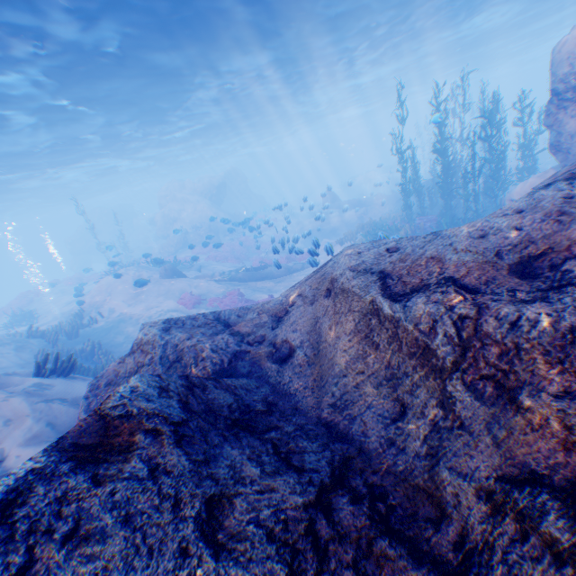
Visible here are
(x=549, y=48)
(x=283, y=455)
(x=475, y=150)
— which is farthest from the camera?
(x=549, y=48)

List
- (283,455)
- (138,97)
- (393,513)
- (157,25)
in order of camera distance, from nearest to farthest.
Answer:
1. (393,513)
2. (283,455)
3. (157,25)
4. (138,97)

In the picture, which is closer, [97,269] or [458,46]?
[458,46]

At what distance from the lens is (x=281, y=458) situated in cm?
295

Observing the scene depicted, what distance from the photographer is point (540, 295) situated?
2939 mm

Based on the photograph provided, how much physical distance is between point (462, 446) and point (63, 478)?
3.43m

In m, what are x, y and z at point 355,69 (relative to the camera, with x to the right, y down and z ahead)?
(5.91, -18.97, 25.03)

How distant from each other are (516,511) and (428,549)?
30.0 inches

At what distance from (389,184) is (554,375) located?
46364 mm

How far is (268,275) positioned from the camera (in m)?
19.3

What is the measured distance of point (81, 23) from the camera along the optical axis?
10.3m

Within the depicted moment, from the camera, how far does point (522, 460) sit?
228 cm

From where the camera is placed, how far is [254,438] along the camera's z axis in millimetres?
3119

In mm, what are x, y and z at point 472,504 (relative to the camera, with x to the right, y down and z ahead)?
(1489, 1751, 2330)

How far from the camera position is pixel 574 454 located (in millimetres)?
2129

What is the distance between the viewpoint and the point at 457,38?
24875 mm

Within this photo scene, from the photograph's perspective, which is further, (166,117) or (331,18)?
(166,117)

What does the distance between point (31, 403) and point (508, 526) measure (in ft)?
26.1

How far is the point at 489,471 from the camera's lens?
2.40 metres

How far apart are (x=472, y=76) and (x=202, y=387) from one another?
214 feet

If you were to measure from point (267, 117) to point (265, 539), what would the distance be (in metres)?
37.0

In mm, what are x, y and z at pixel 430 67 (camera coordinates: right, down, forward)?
(15927, -24670, 32156)

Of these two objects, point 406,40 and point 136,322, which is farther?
point 406,40
